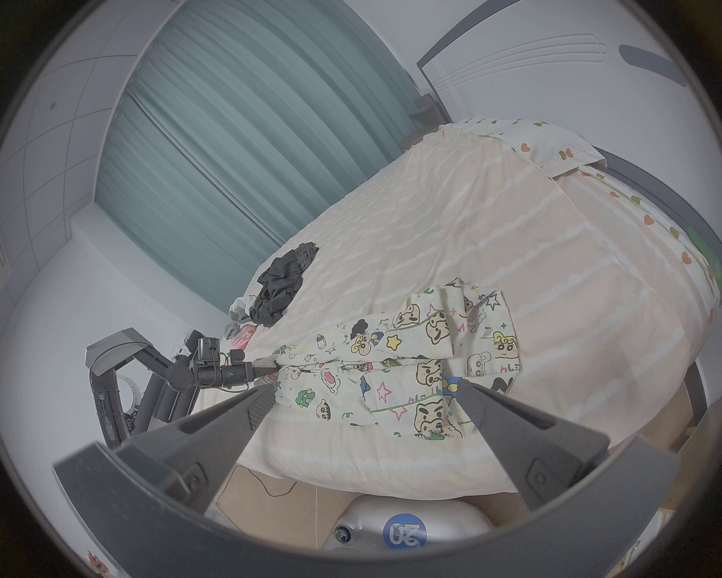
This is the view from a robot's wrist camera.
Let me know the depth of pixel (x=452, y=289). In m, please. Around 0.267 m.
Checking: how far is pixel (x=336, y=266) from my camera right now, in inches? That's 26.4 in.
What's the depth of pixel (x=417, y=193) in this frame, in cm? 58.1 cm from the camera.
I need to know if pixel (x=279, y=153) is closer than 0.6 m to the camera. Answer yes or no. No
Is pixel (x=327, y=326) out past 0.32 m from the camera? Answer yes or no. Yes
